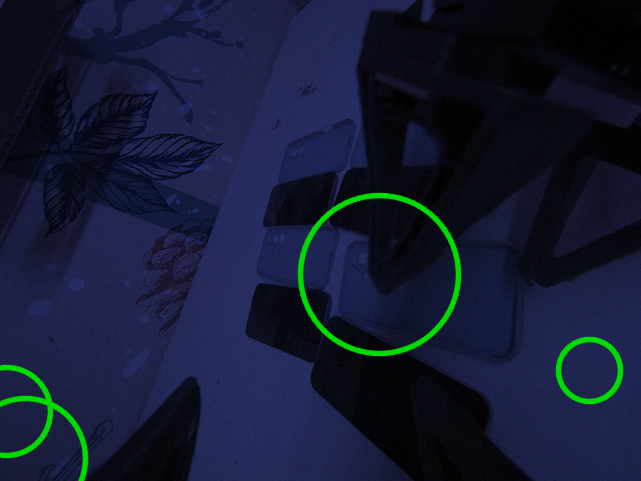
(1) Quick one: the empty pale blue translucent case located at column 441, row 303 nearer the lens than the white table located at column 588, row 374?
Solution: nope
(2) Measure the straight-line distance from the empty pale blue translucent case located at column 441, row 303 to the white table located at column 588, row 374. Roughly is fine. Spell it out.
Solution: three inches
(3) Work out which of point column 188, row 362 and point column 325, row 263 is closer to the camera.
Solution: point column 325, row 263
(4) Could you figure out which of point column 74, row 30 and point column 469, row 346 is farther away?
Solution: point column 74, row 30
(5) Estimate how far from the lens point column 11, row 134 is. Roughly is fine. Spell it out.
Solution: thirteen inches
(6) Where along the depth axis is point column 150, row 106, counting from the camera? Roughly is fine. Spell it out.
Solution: twenty-one inches
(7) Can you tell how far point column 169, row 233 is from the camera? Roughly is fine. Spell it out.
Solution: twenty-three inches
